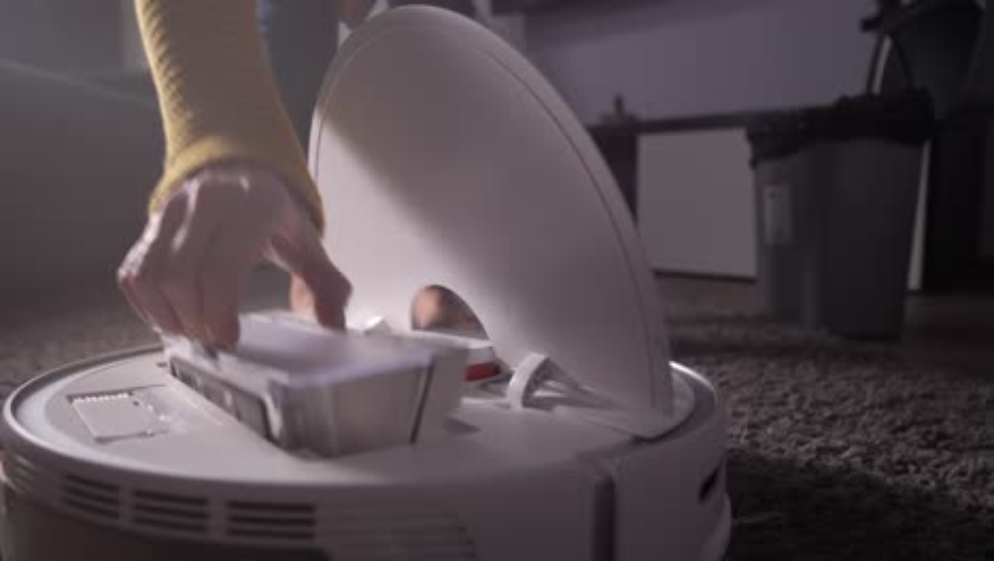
the dark trash bin long side = 0.275m
the dark trash bin physical width = 0.188m
camera range to the dark trash bin = 1.423m
distance from the open lid of vacuum at 485,202 to the dark trash bin at 840,211 = 0.881m
the open lid of vacuum distance from viewpoint = 0.647m
